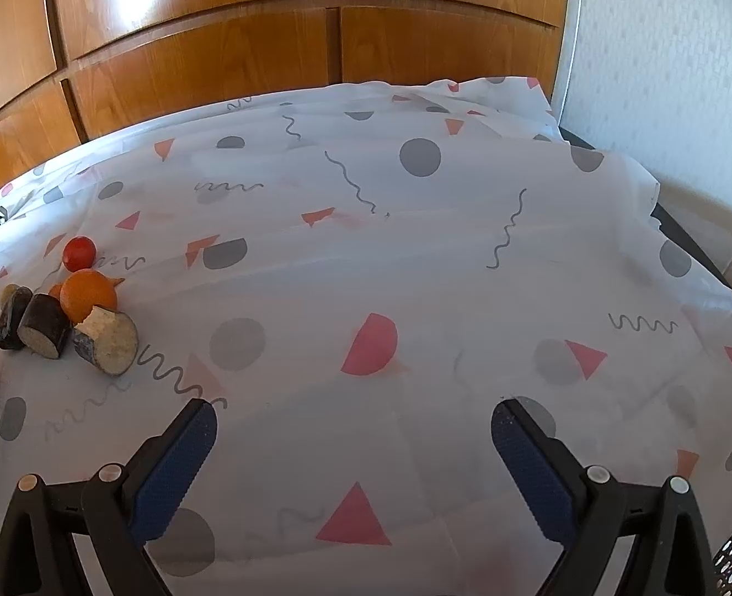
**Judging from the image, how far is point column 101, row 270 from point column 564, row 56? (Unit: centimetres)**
Around 70.1 centimetres.

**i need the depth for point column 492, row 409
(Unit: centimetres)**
It's roughly 13.8 centimetres from the lens.

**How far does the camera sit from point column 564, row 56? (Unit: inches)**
Around 15.8 inches.

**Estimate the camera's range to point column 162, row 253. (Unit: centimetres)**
Its depth is about 20.7 centimetres.

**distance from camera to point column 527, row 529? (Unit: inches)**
Roughly 3.9 inches.

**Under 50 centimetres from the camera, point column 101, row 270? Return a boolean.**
True

